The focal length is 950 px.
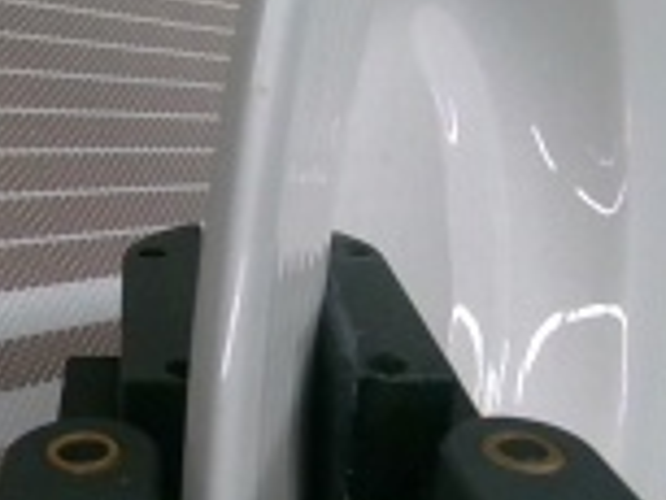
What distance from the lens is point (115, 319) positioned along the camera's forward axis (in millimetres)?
226

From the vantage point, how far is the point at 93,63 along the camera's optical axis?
0.908ft

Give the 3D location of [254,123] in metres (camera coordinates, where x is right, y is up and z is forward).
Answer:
(-0.007, 0.010, 0.076)

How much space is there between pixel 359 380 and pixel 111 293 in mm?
160

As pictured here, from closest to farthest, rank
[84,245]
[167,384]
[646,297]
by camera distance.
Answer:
[167,384] → [646,297] → [84,245]

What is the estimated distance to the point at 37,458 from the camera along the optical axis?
0.071 metres

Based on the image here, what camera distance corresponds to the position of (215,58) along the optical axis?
329mm

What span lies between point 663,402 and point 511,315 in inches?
1.45

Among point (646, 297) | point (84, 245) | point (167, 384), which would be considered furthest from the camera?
point (84, 245)

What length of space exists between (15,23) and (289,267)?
0.207m

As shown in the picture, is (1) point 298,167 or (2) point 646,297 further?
(2) point 646,297

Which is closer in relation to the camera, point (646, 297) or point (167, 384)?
point (167, 384)

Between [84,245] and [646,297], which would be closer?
[646,297]

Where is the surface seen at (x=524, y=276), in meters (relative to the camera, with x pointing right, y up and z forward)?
(0.038, -0.006, 0.207)

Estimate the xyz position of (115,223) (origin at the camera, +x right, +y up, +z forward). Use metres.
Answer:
(-0.058, 0.007, 0.245)

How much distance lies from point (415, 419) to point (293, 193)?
22 mm

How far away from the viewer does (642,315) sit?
0.205 meters

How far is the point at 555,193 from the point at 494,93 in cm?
2.4

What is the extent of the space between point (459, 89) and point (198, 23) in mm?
158

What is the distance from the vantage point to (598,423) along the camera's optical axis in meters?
0.202

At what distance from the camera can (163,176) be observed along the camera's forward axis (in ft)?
0.893

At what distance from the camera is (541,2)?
0.194m

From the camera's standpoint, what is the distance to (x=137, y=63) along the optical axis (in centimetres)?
29.3
